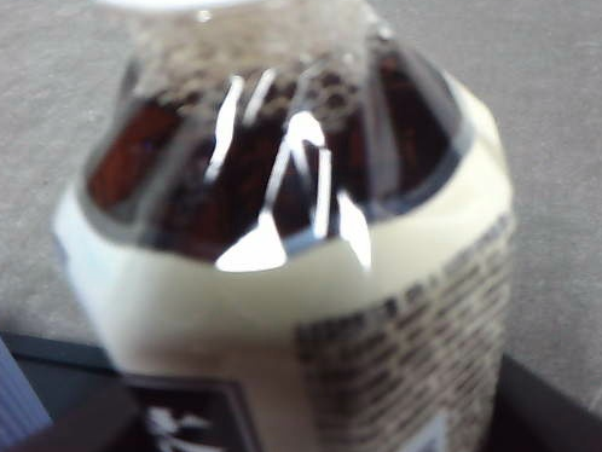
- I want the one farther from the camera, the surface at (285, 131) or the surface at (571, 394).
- the surface at (571, 394)
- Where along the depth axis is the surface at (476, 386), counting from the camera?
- 0.080 m
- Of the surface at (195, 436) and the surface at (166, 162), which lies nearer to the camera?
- the surface at (195, 436)
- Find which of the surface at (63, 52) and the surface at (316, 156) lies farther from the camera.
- the surface at (63, 52)
